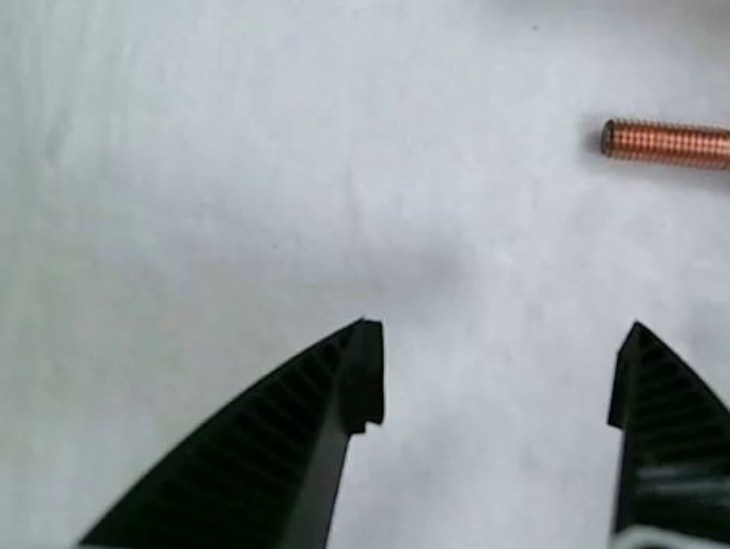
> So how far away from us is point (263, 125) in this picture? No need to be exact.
I'd say 7 inches.
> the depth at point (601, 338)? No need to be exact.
The camera is 6 inches from point (601, 338).
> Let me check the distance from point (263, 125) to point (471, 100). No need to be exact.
I'd say 2 inches.
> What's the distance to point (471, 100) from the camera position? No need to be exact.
It's about 7 inches away.
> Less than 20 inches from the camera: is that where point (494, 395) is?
Yes
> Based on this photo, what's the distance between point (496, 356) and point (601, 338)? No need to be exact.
Roughly 1 inch.
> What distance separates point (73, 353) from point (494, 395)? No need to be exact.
I get 4 inches.
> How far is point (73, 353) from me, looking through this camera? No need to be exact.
7 inches, roughly.
